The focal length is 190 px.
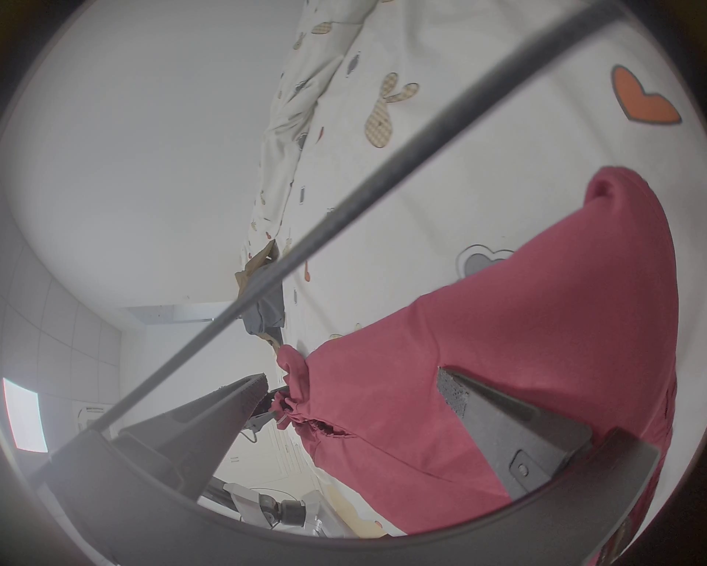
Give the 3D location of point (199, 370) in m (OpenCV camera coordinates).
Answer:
(-2.427, 1.373, 2.351)

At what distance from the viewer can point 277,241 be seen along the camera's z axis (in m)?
0.73

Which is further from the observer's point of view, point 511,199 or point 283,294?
point 283,294

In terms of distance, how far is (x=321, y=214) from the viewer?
304 mm

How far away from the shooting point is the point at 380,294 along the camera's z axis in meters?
0.18

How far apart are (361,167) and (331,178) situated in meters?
0.09

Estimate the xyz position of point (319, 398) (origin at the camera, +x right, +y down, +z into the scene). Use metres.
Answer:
(-0.048, 0.165, 0.247)

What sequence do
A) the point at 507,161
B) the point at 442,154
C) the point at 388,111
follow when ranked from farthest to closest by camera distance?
the point at 388,111 > the point at 442,154 > the point at 507,161

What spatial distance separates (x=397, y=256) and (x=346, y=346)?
10.6 centimetres

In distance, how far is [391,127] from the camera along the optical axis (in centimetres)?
14.4

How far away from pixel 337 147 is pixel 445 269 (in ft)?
0.80

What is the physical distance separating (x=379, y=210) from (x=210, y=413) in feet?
0.59

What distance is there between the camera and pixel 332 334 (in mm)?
259

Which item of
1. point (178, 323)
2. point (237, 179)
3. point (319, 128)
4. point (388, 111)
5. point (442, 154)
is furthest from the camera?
point (178, 323)

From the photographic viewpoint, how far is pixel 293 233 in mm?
493

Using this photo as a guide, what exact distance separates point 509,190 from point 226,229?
1527 mm

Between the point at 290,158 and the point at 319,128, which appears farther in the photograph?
the point at 290,158

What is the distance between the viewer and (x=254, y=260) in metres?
0.72

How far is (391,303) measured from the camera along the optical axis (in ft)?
0.53

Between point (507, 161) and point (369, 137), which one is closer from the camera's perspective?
point (507, 161)

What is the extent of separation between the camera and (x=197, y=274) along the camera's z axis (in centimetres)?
150.7

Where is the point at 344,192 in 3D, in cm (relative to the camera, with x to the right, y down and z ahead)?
(-1.1, -11.6, 23.2)

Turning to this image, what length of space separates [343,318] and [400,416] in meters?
0.14
